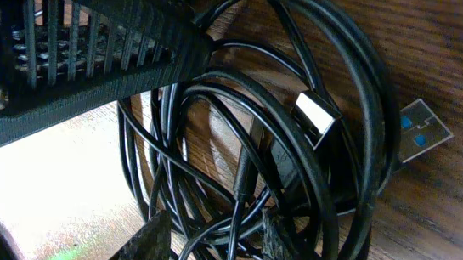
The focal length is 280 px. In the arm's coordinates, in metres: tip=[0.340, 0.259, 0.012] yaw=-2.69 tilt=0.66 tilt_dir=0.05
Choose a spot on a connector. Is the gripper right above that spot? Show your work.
Connector: pixel (425, 132)
Spot straight below the gripper: (241, 208)
Error right in the picture: about 0.054 m
Error up in the picture: about 0.035 m
Picture right, in the arm's axes = (cos(yaw), sin(yaw)) = (cos(-2.69), sin(-2.69)) = (-0.900, -0.436)
Picture up, in the arm's axes = (-sin(yaw), cos(yaw)) = (0.436, -0.900)
Move = error right * picture right + error up * picture up = 0.054 * (-0.900, -0.436) + 0.035 * (0.436, -0.900) = (-0.033, -0.055) m
Goal = tip + move = (0.340, 0.259) + (-0.033, -0.055) = (0.307, 0.204) m
Length of the move = sqrt((-0.033)^2 + (-0.055)^2) = 0.064 m
Lined up (within 0.02 m)? 0.064 >= 0.02, so no
